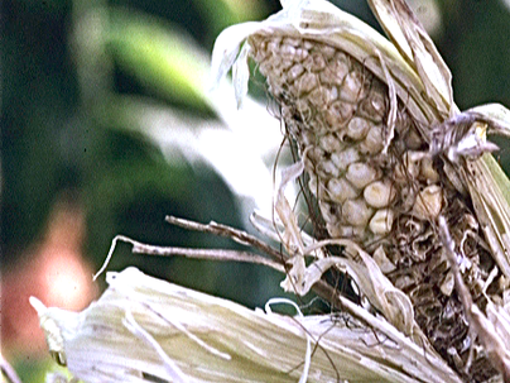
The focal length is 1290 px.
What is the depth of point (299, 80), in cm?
48.2
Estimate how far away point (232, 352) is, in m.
0.49
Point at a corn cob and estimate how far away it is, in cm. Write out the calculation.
Pixel: (380, 186)
Edge pixels: (284, 37), (494, 373)
Span in pixels = √((494 - 284)² + (373 - 37)²) = 396 px
Physical span ≈ 15.0 cm
Depth = focal length × physical span / span in pixels = 1290 × 15.0 / 396 = 48.9 cm
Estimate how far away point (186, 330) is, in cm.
48.4
